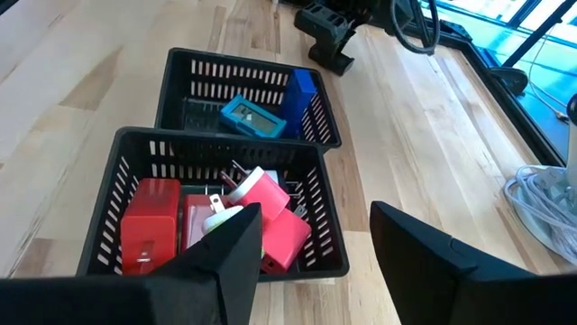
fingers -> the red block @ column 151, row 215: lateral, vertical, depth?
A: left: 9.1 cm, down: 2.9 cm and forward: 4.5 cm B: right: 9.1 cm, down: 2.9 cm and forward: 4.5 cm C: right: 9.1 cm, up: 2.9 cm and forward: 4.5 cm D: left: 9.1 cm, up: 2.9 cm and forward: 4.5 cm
A
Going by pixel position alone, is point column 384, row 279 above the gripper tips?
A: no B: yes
A
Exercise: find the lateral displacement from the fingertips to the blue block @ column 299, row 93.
Left: 0.6 cm.
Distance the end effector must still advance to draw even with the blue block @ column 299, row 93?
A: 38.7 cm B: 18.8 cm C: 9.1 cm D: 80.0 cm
B
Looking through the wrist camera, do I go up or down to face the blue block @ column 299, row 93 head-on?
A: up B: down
A
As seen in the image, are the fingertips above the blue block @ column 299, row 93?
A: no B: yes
A
